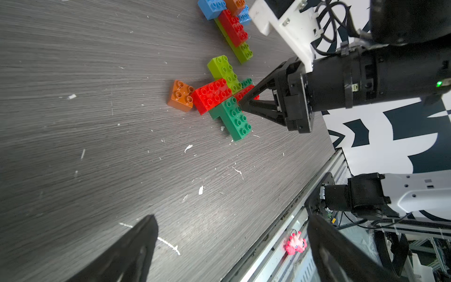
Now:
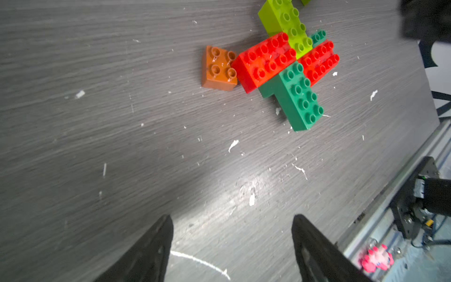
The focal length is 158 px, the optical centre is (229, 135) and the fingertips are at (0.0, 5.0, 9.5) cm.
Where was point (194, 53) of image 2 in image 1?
[163, 81]
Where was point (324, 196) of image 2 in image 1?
[256, 193]
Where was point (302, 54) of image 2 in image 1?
[235, 92]
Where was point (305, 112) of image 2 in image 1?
[239, 128]
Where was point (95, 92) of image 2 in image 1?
[84, 97]
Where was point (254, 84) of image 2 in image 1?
[205, 108]
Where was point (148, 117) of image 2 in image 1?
[124, 120]
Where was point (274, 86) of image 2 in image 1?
[219, 110]
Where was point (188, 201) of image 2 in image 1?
[149, 186]
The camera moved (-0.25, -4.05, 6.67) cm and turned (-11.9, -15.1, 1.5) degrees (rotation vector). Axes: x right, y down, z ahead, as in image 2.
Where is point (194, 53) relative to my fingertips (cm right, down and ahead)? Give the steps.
Same point in image 1: (163, 81)
Lens distortion: small
Corrected for the turn = (163, 81) rotated by (11.9, 15.1, -1.5) degrees = (202, 48)
Disparity in x = 202 - 194 = 8 px, too small to triangulate
Depth ≈ 16.1 cm
Right of the camera ≈ -3.6 cm
Down from the camera ≈ -7.9 cm
Offset = (right, down, depth) - fingertips = (-3.6, -7.9, 16.1) - (0.0, 5.0, 9.5) = (-3.6, -12.9, 6.6) cm
Between the fingers? no
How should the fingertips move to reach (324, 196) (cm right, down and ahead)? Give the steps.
Same point in image 1: (256, 193)
Lens distortion: small
Corrected for the turn = (256, 193) rotated by (11.9, 15.1, -1.5) degrees = (300, 160)
Disparity in y = 160 - 196 = -36 px
Pixels from centre = 160 - 135 = 25 px
Depth = (focal length * move down - pixels from centre * move ahead) / disparity = (158 * (-4.05) - 25 * 6.67) / (-36) = (-639.9 - 166.75) / (-36) = -806.65 / (-36) = 22.4 cm
Right of the camera ≈ 13.4 cm
Down from the camera ≈ 8.2 cm
Offset = (right, down, depth) - fingertips = (13.4, 8.2, 22.4) - (0.0, 5.0, 9.5) = (13.4, 3.2, 12.9) cm
Between the fingers? no
